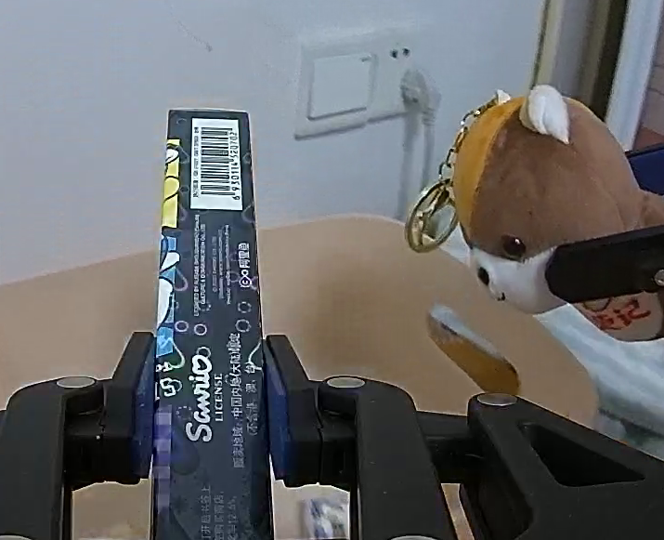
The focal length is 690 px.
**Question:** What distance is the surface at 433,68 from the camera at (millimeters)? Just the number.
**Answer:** 674

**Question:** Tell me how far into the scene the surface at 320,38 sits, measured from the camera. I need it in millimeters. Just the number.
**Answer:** 552

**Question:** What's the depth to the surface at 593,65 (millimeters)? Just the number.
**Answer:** 856

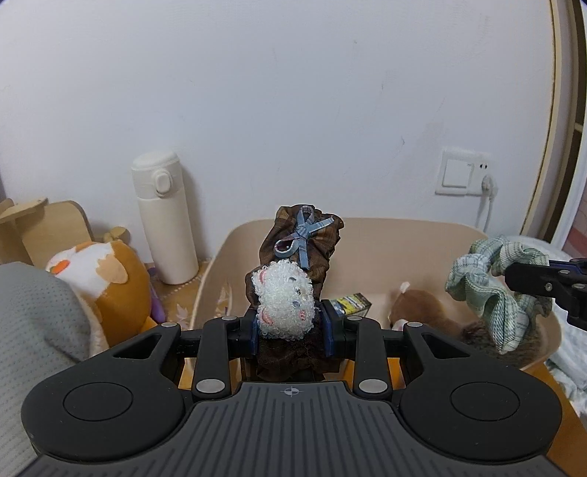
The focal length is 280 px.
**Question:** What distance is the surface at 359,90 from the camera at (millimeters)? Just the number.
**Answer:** 345

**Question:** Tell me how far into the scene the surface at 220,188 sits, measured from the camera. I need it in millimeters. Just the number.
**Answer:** 381

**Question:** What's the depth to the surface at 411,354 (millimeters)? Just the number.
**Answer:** 80

